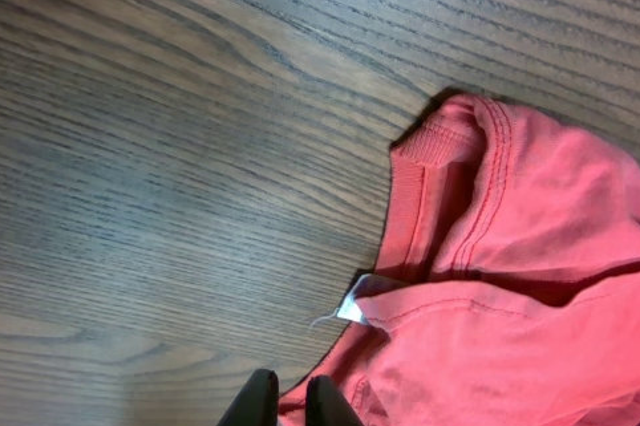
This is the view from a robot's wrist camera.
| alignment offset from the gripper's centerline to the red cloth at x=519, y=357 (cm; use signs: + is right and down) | 12.9, 9.7 |
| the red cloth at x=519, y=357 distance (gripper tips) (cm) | 20.1 |
